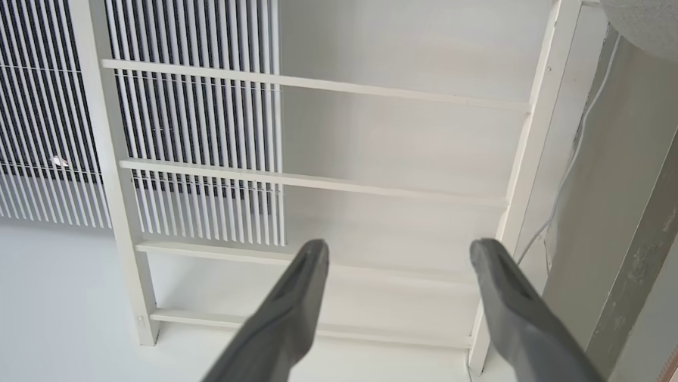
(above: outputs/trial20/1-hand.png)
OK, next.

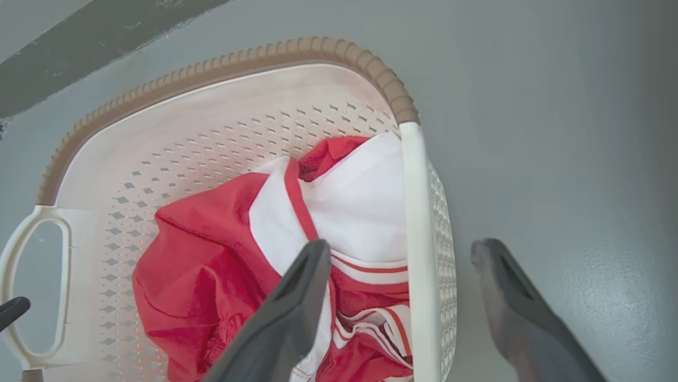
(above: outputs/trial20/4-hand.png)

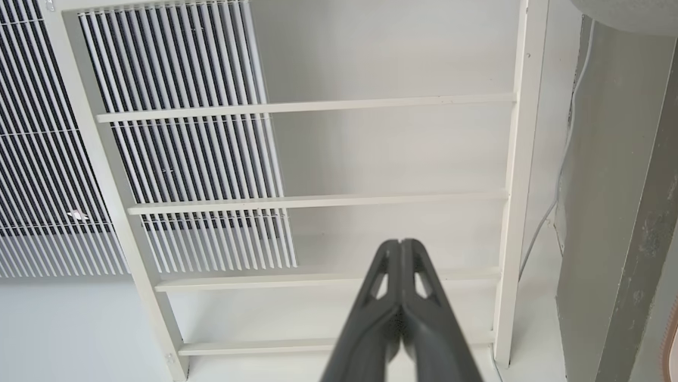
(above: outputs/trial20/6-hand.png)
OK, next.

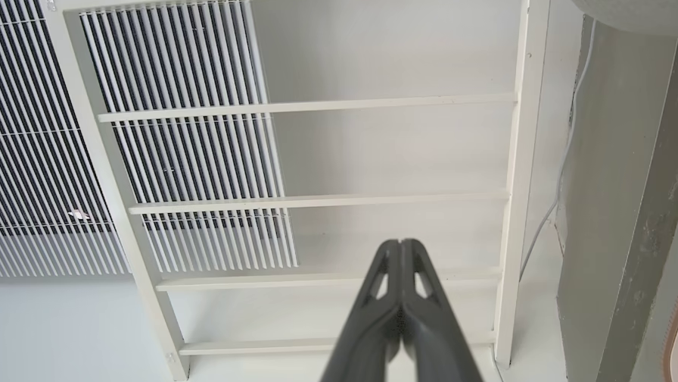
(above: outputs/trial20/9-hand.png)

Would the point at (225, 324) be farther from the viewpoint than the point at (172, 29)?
yep
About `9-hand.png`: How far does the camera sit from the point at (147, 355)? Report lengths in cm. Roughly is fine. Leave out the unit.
101
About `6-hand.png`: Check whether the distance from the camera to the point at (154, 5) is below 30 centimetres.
nope
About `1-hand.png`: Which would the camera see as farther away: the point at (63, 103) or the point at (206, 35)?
point at (63, 103)
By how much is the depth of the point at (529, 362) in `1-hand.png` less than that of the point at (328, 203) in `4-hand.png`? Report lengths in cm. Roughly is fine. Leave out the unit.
18
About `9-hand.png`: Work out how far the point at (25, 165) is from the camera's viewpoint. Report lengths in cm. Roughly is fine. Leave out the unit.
97
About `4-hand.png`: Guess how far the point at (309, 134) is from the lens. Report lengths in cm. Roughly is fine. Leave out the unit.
27
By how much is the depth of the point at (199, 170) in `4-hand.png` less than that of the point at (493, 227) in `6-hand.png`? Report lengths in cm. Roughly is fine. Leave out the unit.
49
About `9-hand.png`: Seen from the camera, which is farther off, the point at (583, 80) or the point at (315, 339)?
point at (315, 339)
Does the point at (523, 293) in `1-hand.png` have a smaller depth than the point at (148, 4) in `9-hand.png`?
yep
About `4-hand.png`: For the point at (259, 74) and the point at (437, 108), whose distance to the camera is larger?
point at (437, 108)
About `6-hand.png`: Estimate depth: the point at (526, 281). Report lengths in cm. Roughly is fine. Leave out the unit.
98
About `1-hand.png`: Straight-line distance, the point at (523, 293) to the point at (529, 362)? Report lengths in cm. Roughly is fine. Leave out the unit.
2
